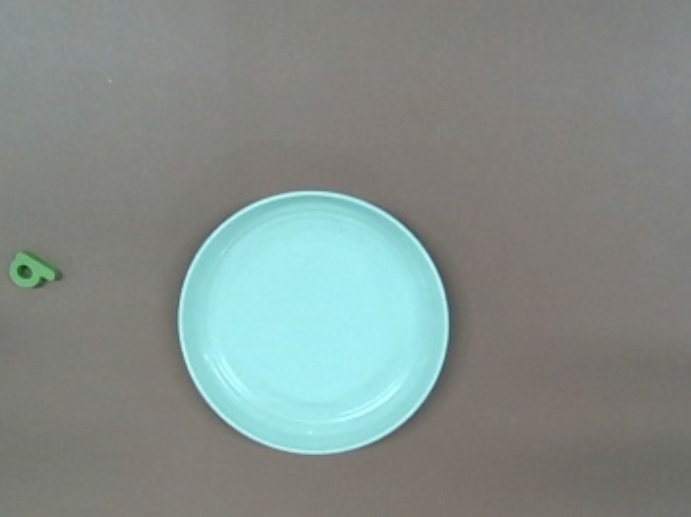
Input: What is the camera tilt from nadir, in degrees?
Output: ~8 degrees
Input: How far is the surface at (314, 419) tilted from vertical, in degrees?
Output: ~66 degrees
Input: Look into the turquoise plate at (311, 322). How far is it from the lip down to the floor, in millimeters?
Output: ~18 mm
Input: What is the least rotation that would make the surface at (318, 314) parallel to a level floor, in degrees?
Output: ~1 degree
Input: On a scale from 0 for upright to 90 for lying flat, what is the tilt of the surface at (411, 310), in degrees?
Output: ~70 degrees
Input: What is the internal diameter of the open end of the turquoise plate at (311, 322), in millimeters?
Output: ~187 mm
